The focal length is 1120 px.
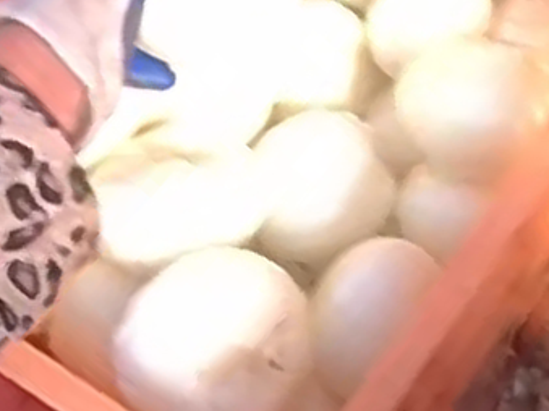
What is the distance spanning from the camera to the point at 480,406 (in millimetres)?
770

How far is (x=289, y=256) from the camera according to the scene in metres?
0.695

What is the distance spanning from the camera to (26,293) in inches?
19.10

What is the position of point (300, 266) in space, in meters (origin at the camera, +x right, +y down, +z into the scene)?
(0.018, 0.039, 0.723)

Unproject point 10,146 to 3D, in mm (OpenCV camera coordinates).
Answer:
(-104, -23, 460)

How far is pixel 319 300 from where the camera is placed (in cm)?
63.8

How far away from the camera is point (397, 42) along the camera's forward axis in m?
0.746

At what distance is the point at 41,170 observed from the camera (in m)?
0.473

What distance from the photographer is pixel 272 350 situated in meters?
0.582

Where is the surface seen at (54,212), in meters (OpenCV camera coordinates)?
(-0.091, 0.003, 0.482)

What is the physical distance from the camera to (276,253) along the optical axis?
0.683m

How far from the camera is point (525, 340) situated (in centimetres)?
76.1
